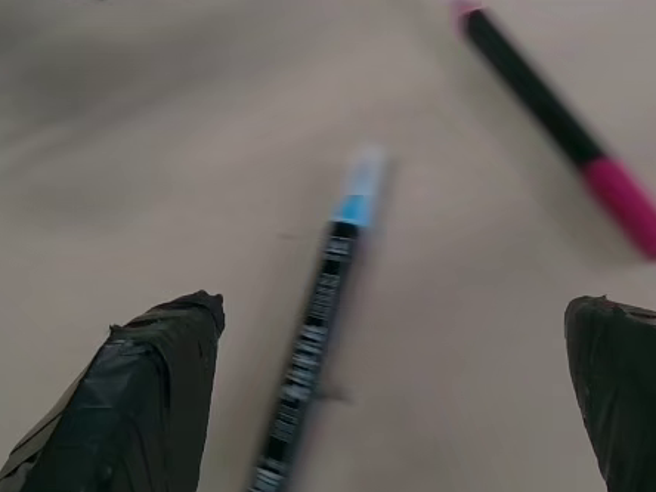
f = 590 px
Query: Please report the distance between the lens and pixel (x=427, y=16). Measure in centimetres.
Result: 22.3
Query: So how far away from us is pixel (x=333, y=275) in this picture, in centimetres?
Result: 15.7
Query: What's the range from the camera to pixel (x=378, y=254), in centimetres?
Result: 16.7
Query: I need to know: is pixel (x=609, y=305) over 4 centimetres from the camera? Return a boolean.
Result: True
